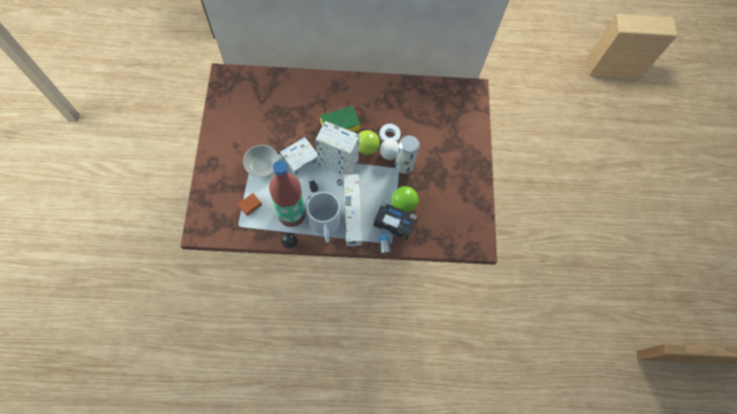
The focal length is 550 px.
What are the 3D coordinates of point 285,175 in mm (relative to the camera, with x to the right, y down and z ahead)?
(-186, -71, 1227)

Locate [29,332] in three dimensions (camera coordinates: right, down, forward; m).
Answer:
(-1.351, 0.499, 2.176)

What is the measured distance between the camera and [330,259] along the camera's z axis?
233.8 cm

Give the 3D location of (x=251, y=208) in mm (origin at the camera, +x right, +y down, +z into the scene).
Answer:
(-313, 3, 1459)

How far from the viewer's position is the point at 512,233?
2417 millimetres

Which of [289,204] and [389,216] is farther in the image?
[389,216]

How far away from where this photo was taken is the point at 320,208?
149.0cm

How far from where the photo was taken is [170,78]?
8.623 ft

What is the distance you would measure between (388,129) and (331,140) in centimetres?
24.5

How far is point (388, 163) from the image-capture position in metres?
1.552

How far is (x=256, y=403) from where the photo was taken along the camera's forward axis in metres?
2.116

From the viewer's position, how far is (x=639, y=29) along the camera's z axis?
2437 mm

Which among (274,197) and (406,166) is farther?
(406,166)

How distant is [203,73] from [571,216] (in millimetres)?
1854

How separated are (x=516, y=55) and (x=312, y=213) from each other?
1753 mm

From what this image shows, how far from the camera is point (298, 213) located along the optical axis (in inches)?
55.19

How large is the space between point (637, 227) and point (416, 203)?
1471mm

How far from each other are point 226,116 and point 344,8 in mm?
459

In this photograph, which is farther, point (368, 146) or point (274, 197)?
point (368, 146)

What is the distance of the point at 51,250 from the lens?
7.545 feet

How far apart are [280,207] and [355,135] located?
269mm
